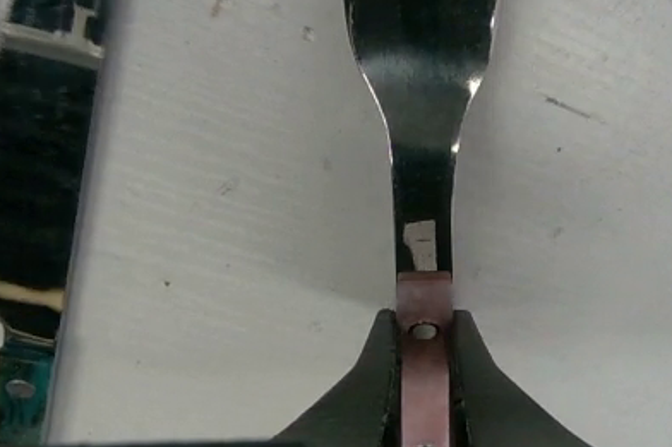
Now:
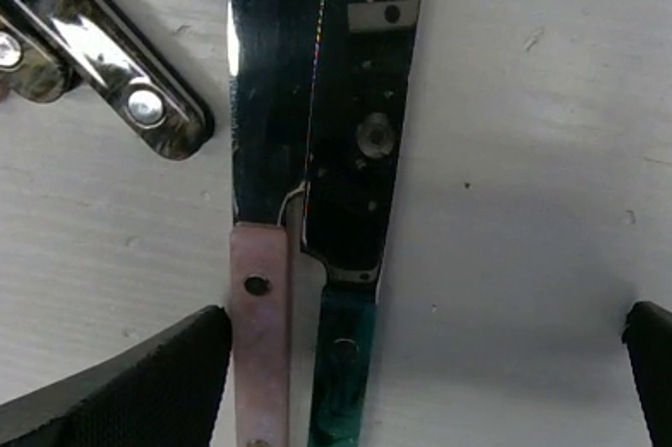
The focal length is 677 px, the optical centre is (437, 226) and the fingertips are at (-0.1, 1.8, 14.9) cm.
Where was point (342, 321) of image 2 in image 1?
[18, 367]
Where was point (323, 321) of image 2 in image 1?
[0, 362]
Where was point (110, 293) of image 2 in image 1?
out of view
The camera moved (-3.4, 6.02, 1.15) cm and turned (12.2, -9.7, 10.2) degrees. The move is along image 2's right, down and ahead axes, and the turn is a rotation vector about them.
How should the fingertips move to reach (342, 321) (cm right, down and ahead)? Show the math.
In image 1: (18, 367)
Lens distortion: small
With the camera's turn undone = (18, 367) rotated by (-12.2, 9.7, -10.2) degrees = (180, 571)
Shift in y = 571 − 321 = 250 px
Pixels from centre = 571 − 226 = 345 px
Depth = (focal length × move down − pixels from centre × move ahead) ÷ shift = (677 × 6.02 − 345 × 1.15) ÷ 250 = (4075.54 − 396.75) ÷ 250 = 3678.79 ÷ 250 = 14.7 cm
Right of the camera = (x − centre x) × depth ÷ focal length = (342 − 437) × 14.7 ÷ 677 = -2.1 cm
Down from the camera = (y − centre y) × depth ÷ focal length = (321 − 226) × 14.7 ÷ 677 = 2.1 cm
From the fingertips = (right, down, depth) − fingertips = (-2.1, 2.1, 14.7) − (-0.1, 1.8, 14.9) = (-2.0, 0.3, -0.2) cm
Between the fingers? yes
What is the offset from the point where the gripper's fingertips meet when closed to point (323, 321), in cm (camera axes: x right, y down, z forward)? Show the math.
In image 1: (0, 362)
Lens distortion: small
With the camera's turn undone = (0, 362) rotated by (-12.2, 9.7, -10.2) degrees = (163, 568)
Shift in y = 568 − 321 = 247 px
Pixels from centre = 568 − 226 = 342 px
Depth = (focal length × move down − pixels from centre × move ahead) ÷ shift = (677 × 6.02 − 342 × 1.15) ÷ 247 = (4075.54 − 393.3) ÷ 247 = 3682.24 ÷ 247 = 14.9 cm
Right of the camera = (x − centre x) × depth ÷ focal length = (323 − 437) × 14.9 ÷ 677 = -2.5 cm
Down from the camera = (y − centre y) × depth ÷ focal length = (321 − 226) × 14.9 ÷ 677 = 2.1 cm
From the fingertips = (right, down, depth) − fingertips = (-2.5, 2.1, 14.9) − (-0.1, 1.8, 14.9) = (-2.4, 0.3, 0.0) cm
Between the fingers? maybe
